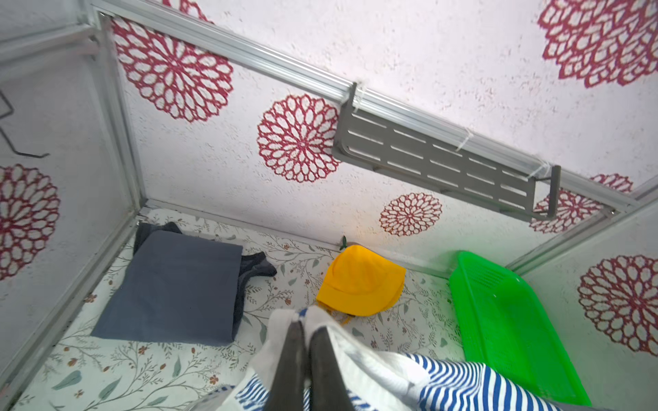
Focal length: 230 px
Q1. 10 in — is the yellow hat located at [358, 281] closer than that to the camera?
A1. No.

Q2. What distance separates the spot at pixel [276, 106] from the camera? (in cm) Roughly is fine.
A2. 48 cm.

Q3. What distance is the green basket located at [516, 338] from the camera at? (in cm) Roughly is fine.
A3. 69 cm.

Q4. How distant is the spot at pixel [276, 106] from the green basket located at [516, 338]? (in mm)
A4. 915 mm.

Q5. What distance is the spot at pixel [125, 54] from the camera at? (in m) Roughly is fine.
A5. 0.43 m.

